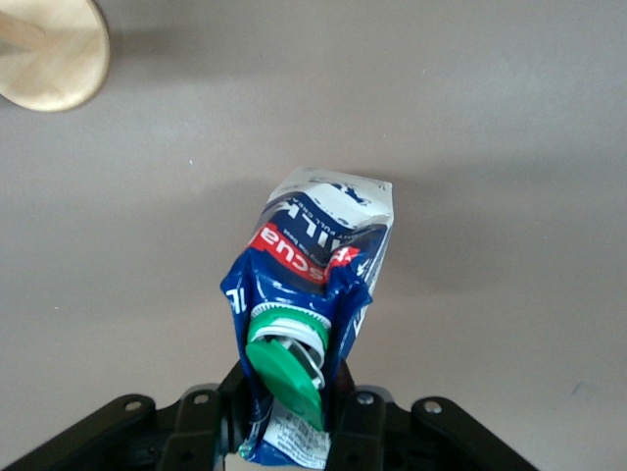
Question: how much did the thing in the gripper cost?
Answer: can't tell its price from the photo.

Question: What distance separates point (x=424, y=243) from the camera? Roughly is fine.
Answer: 408 millimeters

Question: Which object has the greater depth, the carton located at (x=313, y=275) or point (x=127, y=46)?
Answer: point (x=127, y=46)

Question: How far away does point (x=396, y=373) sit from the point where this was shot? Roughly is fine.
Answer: 446 millimeters

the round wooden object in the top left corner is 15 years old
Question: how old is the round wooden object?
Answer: 15 years old

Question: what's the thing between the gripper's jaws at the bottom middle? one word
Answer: carton

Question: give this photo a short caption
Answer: gripper holding a crumpled, open carton

